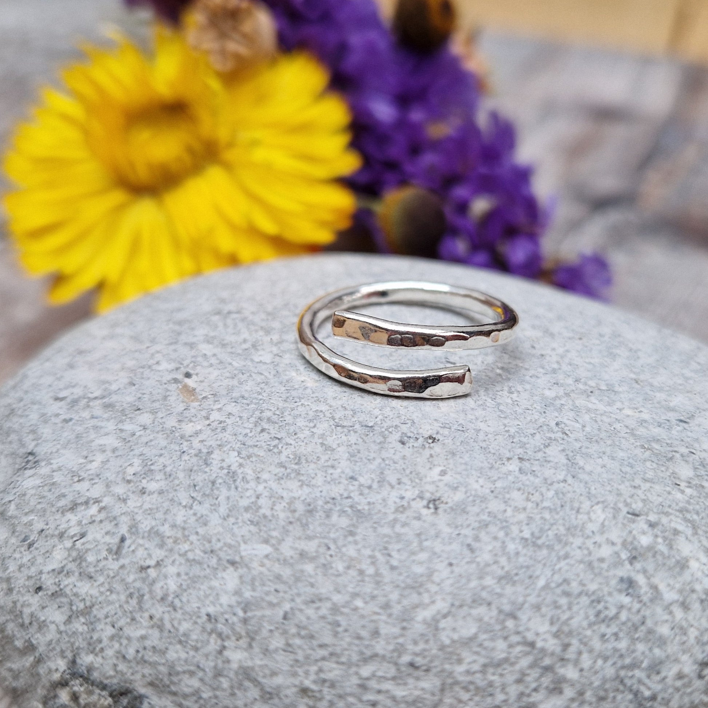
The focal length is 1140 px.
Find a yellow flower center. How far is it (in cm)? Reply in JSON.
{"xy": [158, 148], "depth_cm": 13.8}
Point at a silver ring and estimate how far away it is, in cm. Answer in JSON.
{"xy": [404, 335], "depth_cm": 10.7}
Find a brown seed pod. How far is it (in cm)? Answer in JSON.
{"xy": [413, 221], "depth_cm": 13.8}
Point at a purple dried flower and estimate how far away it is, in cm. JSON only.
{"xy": [585, 276], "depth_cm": 14.4}
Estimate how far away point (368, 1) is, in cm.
15.1
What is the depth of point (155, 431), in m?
0.104
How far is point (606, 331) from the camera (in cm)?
11.7
